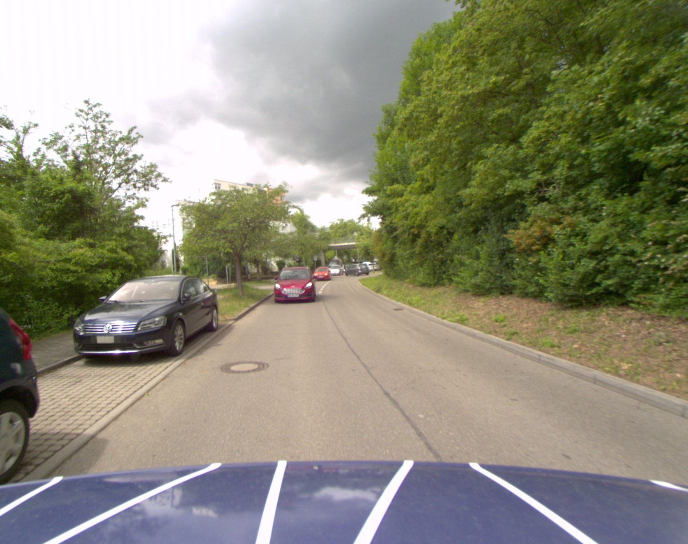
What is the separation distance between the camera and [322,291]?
24331 millimetres

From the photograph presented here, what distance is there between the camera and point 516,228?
9.50 m

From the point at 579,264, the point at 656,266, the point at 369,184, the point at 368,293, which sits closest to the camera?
the point at 656,266

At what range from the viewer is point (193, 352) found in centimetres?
732

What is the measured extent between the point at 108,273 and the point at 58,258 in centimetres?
231

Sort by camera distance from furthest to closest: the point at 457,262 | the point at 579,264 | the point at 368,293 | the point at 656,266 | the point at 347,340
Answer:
the point at 368,293 → the point at 457,262 → the point at 347,340 → the point at 579,264 → the point at 656,266

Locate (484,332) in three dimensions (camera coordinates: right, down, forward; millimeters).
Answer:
(2808, 1267, 8412)

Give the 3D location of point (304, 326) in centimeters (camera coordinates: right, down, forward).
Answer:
(-123, 157, 1067)

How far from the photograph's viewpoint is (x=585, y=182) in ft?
24.9

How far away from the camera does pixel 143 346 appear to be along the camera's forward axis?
18.2 ft

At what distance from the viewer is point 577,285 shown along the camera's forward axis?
728cm

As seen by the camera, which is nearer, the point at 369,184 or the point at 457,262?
the point at 457,262

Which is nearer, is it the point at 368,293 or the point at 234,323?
the point at 234,323

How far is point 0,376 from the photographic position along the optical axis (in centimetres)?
238

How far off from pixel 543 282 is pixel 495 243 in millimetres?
2065

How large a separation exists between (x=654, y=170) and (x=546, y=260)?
2.57 metres

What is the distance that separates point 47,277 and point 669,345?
13704 mm

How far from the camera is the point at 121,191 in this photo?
27.6m

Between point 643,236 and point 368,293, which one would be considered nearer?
point 643,236

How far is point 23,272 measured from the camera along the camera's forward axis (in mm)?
8617

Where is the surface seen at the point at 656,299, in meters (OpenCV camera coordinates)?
(4.55, 0.41, 6.45)

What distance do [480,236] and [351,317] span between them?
449cm

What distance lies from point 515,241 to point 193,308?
276 inches
